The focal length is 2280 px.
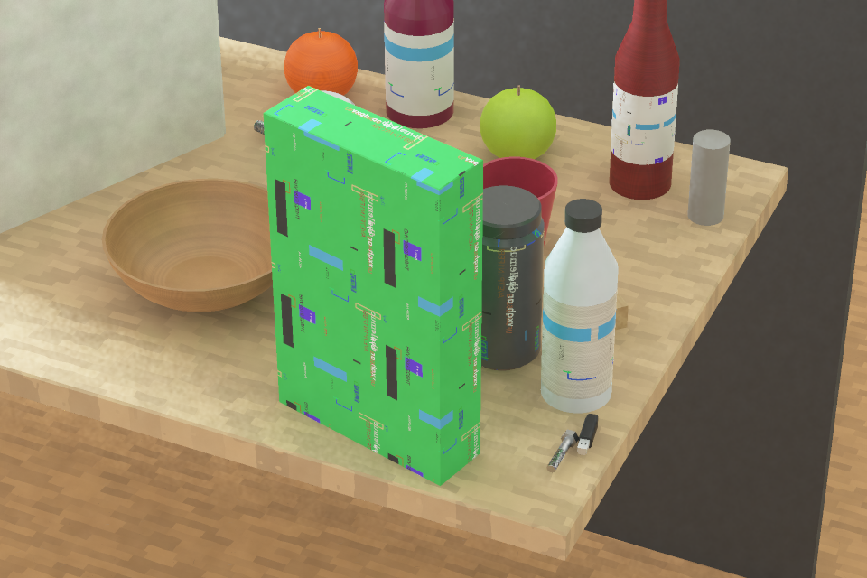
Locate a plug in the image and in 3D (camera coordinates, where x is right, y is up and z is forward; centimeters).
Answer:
[587,433], at (12.7, -11.9, 188.2)

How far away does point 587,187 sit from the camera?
220.4 cm

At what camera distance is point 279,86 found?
2.360 meters

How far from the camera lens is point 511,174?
6.933 feet

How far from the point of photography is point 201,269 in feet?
6.852

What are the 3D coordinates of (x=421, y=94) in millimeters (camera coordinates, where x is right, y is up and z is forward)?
(-12, 193, 2269)

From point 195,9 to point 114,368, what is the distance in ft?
1.300

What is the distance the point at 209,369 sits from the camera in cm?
197.4

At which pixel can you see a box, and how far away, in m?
[377,281], 1.776 m

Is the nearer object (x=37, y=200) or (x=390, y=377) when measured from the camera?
(x=390, y=377)

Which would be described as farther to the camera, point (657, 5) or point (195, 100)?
point (195, 100)

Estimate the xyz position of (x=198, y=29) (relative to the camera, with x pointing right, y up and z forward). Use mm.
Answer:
(-226, 249, 2194)

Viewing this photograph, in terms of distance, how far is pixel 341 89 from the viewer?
2.306 metres

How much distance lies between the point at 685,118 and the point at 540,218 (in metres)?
0.751

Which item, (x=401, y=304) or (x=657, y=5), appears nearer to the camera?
(x=401, y=304)

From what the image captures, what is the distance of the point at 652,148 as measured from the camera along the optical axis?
215.2 centimetres

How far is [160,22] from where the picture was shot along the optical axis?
7.080 feet

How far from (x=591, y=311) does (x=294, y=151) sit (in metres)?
0.284

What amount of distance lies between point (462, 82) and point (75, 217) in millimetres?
691
